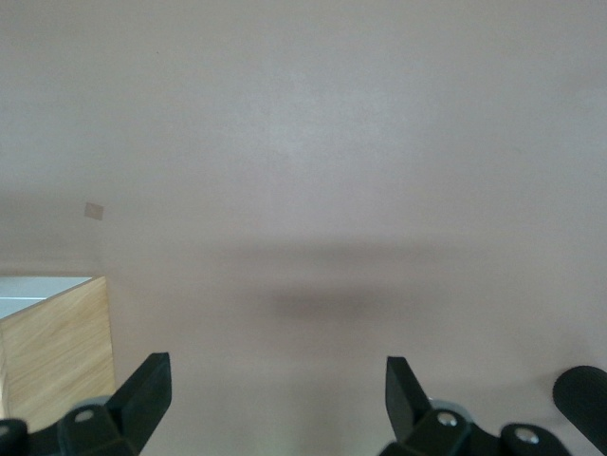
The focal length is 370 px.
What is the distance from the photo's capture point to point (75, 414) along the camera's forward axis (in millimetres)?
111

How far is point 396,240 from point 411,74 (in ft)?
0.806

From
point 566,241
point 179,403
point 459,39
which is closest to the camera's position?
point 459,39

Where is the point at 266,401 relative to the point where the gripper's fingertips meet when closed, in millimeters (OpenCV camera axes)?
(-55, 230, 454)

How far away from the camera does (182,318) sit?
600mm

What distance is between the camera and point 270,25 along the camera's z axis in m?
0.527

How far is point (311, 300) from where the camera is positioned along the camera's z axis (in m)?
0.587

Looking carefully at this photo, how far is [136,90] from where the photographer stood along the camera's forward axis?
54.7 cm

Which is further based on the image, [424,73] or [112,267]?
[112,267]

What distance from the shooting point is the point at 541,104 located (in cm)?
53.1

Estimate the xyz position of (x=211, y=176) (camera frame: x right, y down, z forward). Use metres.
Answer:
(-0.144, -0.082, 0.563)

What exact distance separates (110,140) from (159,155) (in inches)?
3.13

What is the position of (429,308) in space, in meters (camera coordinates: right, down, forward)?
(0.196, 0.125, 0.583)

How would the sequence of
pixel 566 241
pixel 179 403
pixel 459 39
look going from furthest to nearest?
pixel 179 403
pixel 566 241
pixel 459 39

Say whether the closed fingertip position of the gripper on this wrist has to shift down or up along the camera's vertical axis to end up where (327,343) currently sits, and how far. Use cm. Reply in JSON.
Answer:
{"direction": "down", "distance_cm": 12.6}

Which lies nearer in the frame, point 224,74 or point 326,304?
point 224,74

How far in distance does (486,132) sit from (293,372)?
18.97 inches

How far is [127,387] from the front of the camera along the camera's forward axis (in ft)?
0.401

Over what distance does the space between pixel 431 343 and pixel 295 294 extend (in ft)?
0.766

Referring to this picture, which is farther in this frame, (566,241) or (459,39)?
(566,241)

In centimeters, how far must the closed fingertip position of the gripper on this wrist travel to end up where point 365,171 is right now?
42.9

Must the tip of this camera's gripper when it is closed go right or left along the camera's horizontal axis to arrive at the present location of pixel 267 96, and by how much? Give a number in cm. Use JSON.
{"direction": "left", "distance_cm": 4.5}

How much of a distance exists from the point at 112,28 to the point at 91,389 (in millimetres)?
544

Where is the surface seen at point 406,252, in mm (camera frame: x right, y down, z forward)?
(156, 35, 571)

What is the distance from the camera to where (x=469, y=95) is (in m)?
0.532

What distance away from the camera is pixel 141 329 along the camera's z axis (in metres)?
0.605

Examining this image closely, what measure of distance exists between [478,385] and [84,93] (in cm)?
77.4
